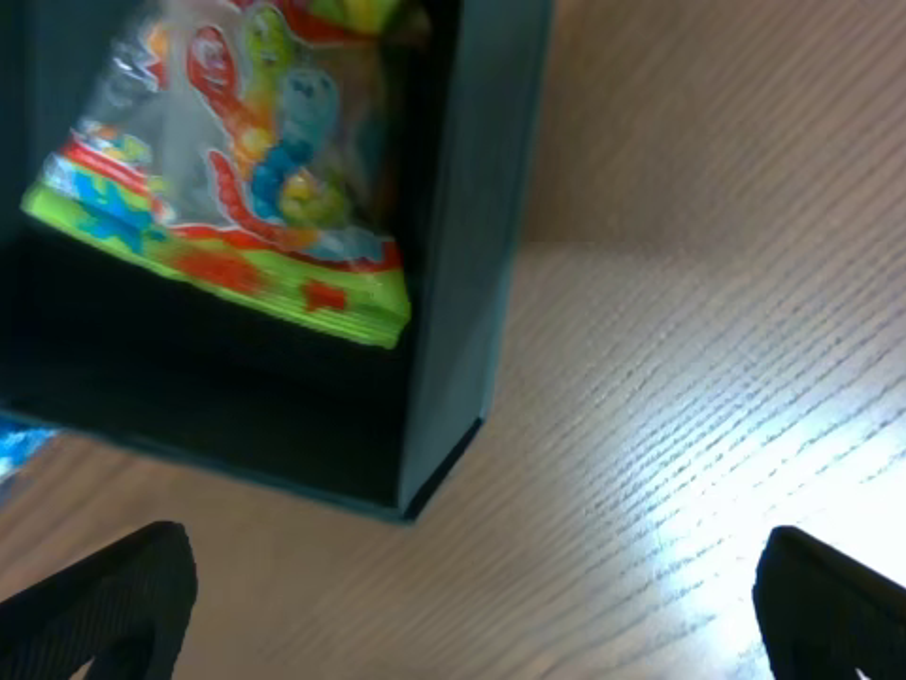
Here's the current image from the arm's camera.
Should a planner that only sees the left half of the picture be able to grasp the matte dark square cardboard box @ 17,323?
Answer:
Yes.
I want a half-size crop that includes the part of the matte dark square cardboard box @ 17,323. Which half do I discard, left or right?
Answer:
Right.
